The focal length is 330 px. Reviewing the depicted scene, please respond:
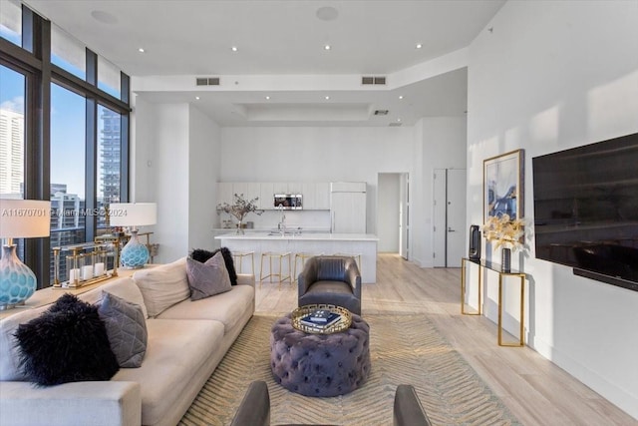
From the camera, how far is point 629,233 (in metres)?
2.25

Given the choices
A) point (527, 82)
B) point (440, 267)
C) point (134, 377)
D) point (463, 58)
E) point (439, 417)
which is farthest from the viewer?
point (440, 267)

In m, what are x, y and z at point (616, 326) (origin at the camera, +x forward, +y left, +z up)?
(2.54, -2.27, -0.87)

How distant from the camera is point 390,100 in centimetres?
698

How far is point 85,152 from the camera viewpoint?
223 inches

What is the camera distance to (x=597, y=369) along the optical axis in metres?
2.69

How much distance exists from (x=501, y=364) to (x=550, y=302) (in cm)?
78

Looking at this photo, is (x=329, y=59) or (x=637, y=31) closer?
(x=637, y=31)

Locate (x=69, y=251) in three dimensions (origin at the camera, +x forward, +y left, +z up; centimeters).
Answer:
(498, 375, -58)

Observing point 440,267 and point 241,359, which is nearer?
point 241,359

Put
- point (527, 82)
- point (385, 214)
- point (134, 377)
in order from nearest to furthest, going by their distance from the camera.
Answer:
point (134, 377)
point (527, 82)
point (385, 214)

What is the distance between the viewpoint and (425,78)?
19.3 ft

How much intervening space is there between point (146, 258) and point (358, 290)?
263 centimetres

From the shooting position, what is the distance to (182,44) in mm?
5301

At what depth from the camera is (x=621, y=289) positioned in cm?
251

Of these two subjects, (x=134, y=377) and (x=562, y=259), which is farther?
(x=562, y=259)

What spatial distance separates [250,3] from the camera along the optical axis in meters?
4.22

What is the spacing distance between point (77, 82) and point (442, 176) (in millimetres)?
7783

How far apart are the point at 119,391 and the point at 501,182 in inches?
169

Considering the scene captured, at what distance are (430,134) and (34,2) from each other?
25.4 ft

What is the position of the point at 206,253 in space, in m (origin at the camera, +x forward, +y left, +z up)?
(4.14, 1.40, -0.51)

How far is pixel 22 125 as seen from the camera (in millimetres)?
4387

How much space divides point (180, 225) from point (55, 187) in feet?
8.54
